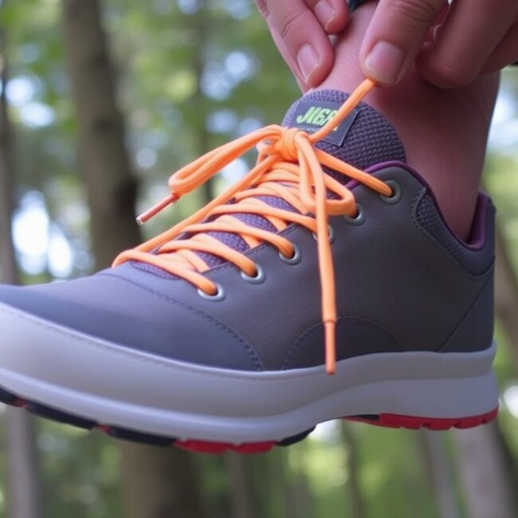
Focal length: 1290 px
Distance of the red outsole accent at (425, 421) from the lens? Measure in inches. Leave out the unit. 25.0
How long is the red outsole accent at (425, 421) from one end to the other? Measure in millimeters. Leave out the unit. 75
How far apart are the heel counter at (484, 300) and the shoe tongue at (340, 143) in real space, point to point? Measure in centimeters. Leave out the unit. 12.4
